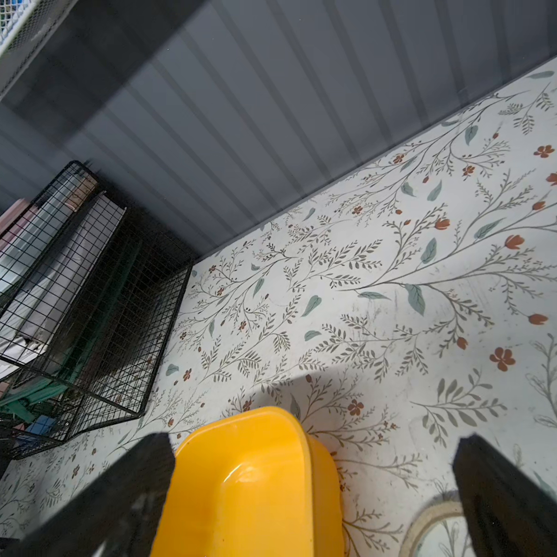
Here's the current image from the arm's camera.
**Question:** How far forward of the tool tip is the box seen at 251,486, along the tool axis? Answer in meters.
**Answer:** About 0.115 m

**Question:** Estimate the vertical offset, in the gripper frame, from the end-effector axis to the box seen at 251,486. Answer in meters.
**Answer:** Down 0.210 m

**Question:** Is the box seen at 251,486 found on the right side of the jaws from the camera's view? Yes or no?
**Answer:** No

